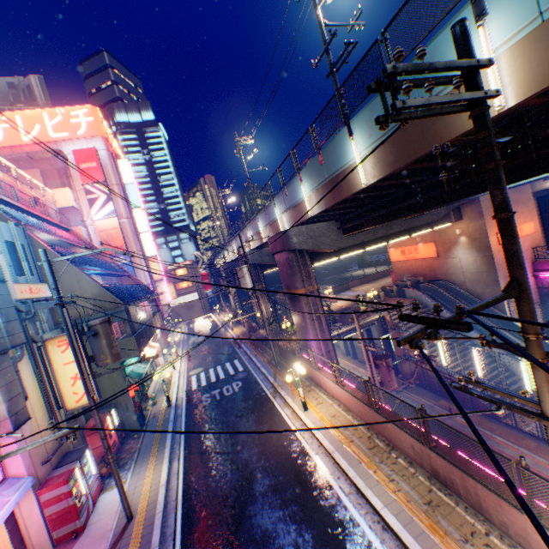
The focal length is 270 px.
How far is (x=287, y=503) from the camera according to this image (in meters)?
8.93

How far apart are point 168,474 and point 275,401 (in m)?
6.09

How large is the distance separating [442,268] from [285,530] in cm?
2722

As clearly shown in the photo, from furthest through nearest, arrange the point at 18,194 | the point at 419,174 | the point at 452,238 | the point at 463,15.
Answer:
the point at 452,238 → the point at 18,194 → the point at 419,174 → the point at 463,15

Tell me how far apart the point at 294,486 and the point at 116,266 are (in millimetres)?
27198

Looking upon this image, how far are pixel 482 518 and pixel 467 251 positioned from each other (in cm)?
2355

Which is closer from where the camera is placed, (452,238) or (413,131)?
(413,131)

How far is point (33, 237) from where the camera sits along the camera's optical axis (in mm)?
15219

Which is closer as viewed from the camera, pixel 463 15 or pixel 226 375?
pixel 463 15

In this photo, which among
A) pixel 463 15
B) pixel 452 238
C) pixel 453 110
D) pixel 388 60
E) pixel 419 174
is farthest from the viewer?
pixel 452 238

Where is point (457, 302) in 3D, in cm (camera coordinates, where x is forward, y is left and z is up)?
(2464, -1644, -250)

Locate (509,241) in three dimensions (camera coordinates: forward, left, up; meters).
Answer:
(3.94, -3.37, 0.47)

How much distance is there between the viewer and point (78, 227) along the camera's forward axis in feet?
105

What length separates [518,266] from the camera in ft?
12.9

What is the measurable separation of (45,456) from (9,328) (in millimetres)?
5099

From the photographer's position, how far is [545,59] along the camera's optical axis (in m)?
5.24

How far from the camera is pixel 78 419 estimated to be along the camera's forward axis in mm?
13461

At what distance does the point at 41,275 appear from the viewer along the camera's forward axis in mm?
13688

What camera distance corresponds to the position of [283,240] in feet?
60.8

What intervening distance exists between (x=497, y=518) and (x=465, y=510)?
32.8 inches

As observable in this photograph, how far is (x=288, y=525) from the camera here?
821 centimetres

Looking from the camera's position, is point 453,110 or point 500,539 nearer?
point 453,110

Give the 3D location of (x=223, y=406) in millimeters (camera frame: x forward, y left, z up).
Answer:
(16766, 3117, -8042)
